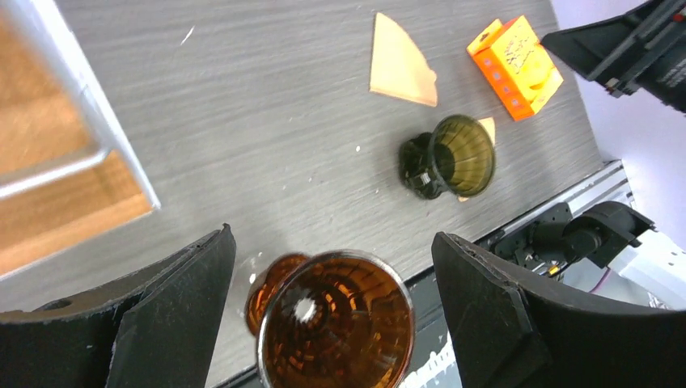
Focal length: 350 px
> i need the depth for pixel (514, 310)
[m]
Somewhere near 0.082 m.
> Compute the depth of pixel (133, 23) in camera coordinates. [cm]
Roughly 37.0 cm.
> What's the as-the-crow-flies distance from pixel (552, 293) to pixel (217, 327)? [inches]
About 4.3 in, straight-line.
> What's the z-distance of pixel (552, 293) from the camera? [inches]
The depth is 3.1 in.
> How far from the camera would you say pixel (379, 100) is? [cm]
Maybe 48.9 cm.
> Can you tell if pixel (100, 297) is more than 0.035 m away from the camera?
yes
